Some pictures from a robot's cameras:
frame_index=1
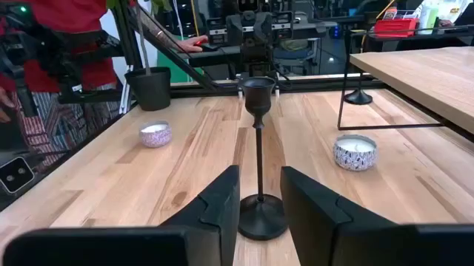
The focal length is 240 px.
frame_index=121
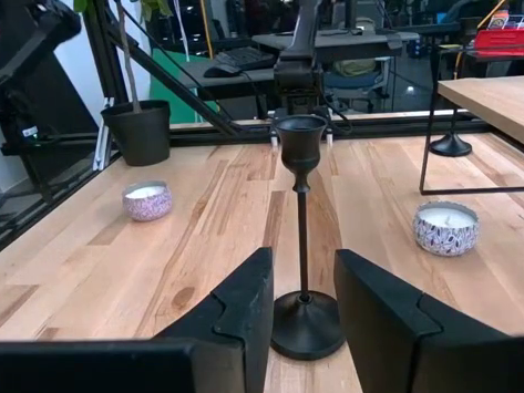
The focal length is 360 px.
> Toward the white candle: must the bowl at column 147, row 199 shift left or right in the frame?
Right
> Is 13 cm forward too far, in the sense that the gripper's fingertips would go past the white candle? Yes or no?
No
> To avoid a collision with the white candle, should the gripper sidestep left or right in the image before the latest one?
Left
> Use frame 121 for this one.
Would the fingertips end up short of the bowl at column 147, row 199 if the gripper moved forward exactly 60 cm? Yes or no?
No
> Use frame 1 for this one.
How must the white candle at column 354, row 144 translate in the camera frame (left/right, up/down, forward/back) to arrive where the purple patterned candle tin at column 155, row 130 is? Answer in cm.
Left 34.3 cm, then up 2.3 cm, then forward 9.5 cm
